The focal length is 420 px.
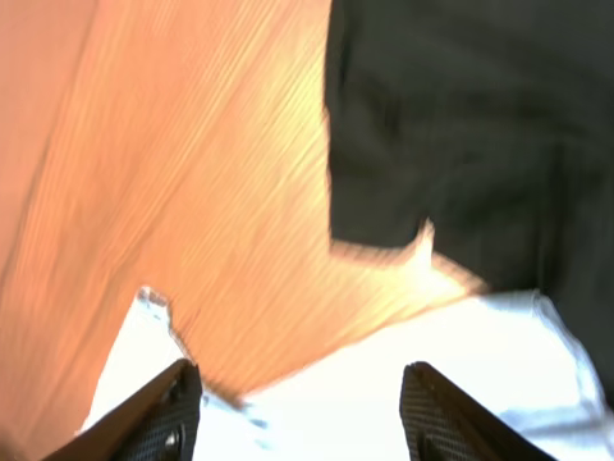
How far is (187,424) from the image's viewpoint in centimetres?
8.6

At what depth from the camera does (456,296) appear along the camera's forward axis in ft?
0.971

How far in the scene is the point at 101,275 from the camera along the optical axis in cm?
47.5

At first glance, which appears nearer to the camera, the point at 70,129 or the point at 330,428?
the point at 330,428

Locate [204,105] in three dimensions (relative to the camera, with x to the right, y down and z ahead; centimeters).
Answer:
(-8.8, -10.7, 35.4)

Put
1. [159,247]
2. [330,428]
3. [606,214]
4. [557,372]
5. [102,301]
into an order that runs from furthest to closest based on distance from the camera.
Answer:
1. [102,301]
2. [159,247]
3. [330,428]
4. [557,372]
5. [606,214]

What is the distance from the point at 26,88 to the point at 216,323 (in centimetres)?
28.7

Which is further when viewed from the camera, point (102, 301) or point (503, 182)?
point (102, 301)

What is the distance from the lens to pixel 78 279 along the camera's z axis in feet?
1.632

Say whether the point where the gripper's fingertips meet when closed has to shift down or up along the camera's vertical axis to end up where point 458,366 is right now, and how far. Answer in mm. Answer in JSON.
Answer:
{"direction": "down", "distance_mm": 66}

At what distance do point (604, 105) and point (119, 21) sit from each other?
0.384 m

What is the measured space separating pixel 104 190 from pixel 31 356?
0.337 metres

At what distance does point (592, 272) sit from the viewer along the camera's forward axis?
0.814 ft

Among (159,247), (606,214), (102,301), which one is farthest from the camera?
(102,301)

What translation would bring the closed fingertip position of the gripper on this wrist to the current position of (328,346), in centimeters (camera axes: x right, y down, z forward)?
(2.0, 6.5, 26.2)

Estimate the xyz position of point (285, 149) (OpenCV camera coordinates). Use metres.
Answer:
(-0.017, -0.064, 0.329)

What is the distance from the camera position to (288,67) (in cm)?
31.1

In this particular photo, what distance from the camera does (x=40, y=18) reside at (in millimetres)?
342

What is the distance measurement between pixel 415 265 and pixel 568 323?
10.1 centimetres

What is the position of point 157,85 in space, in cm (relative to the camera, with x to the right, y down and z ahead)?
(-13.5, -13.1, 37.0)

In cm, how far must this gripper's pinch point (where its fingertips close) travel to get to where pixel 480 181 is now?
20.9

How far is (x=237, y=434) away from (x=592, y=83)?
0.425 m

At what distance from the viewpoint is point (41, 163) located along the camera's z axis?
0.469m

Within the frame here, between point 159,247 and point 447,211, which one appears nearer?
point 447,211

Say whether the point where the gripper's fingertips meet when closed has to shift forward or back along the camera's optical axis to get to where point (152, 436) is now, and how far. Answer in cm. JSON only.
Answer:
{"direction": "back", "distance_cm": 2.7}

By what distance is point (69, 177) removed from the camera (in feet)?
1.501

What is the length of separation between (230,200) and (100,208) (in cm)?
17.8
